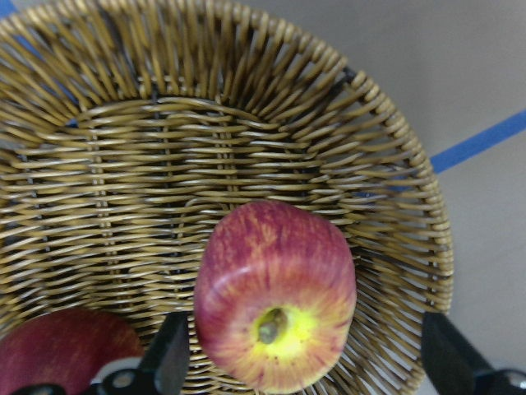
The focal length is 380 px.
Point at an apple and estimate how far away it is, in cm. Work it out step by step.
Pixel: (274, 302)
Edges: (197, 276), (351, 318)
Size in pixels = √((351 − 197)² + (318 − 276)²) = 160 px
True size ≈ 6.4 cm
Distance = focal length × true size ÷ size in pixels = 380 × 6.4 ÷ 160 = 15.2 cm
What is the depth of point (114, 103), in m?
0.180
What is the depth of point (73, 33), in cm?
14.3
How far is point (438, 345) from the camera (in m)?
0.124
